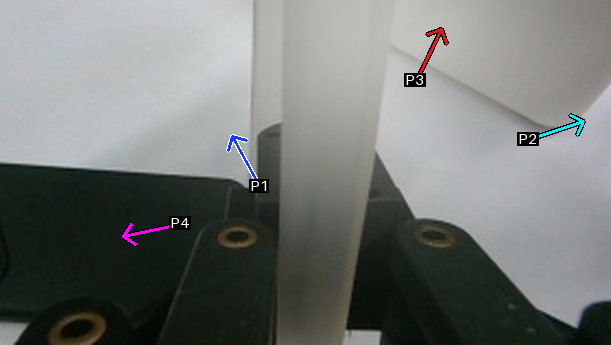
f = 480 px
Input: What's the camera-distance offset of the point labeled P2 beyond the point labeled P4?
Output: 0.107m.
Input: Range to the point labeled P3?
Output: 0.300m.
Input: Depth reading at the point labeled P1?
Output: 0.269m.
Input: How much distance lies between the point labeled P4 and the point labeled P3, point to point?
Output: 0.224m.
